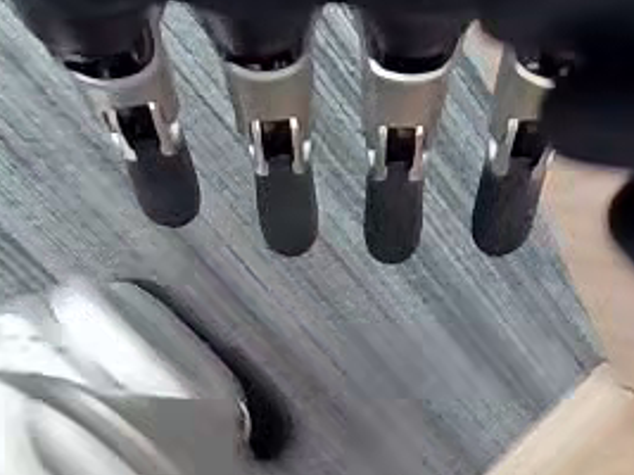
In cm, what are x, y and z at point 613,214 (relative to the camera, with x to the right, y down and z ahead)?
(2.8, -0.2, 6.7)

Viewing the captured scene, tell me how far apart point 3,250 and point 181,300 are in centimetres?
13.4

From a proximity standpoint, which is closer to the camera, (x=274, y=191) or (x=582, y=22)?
(x=582, y=22)

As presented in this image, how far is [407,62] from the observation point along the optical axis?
0.453 ft

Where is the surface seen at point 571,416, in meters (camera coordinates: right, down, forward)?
(0.242, 0.168, 0.648)

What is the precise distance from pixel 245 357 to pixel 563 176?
0.295 metres

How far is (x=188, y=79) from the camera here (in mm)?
597

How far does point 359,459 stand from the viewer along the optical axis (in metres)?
0.639

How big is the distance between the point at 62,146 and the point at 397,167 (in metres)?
0.459

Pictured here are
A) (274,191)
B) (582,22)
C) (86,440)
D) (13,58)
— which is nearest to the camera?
(582,22)

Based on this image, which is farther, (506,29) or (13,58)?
(13,58)

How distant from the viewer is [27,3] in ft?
0.259

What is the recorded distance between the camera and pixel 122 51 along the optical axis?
0.128 metres

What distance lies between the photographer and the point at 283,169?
0.559 ft

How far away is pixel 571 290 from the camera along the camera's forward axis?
2.231ft

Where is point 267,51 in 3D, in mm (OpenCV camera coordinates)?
(-8, -32, 139)

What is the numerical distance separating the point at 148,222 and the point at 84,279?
6.7 centimetres

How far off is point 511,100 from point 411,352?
21.59 inches

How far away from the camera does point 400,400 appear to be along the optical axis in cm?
64.6

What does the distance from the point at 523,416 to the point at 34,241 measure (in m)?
0.461

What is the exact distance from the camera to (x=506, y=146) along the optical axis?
138 millimetres

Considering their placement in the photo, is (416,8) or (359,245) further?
(359,245)

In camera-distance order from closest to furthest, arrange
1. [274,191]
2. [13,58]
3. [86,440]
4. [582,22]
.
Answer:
1. [582,22]
2. [274,191]
3. [86,440]
4. [13,58]
